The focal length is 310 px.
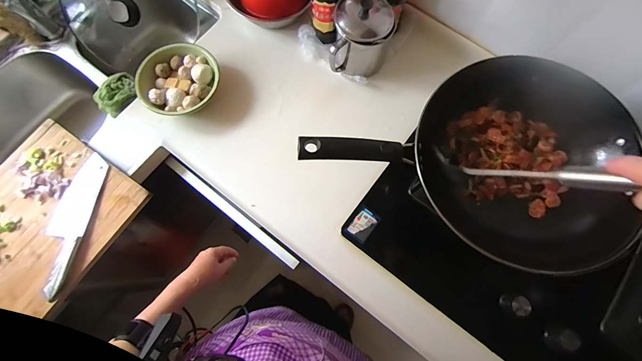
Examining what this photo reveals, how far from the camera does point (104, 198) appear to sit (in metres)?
0.63

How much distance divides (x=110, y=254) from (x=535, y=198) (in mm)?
1256

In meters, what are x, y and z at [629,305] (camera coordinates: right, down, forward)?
(0.567, 0.229, 0.561)

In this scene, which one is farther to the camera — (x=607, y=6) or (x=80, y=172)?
(x=80, y=172)

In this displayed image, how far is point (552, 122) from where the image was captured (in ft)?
1.86

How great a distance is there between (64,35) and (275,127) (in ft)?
2.16

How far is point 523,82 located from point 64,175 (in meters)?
0.93

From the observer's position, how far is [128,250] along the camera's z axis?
1.12 meters

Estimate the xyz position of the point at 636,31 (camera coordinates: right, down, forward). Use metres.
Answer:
(0.506, -0.238, 0.490)

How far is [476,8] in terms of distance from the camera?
632mm

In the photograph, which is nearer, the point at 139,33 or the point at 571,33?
the point at 571,33

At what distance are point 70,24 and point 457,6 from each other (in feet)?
3.22

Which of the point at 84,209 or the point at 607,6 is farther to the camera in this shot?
the point at 84,209

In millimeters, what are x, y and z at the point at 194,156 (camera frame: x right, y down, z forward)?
(-279, -54, 677)

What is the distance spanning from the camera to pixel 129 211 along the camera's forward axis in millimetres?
628

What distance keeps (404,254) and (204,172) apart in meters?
0.48

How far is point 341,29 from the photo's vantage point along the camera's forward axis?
0.63 metres

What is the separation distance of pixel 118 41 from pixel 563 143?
46.39 inches

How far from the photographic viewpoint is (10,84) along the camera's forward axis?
0.82m

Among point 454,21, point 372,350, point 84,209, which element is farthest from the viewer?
point 372,350

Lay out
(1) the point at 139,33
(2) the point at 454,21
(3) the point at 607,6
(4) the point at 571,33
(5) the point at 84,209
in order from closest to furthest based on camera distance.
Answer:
(3) the point at 607,6 < (4) the point at 571,33 < (5) the point at 84,209 < (2) the point at 454,21 < (1) the point at 139,33

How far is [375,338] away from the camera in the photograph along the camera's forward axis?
4.958 ft

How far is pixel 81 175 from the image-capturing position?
65.1 centimetres
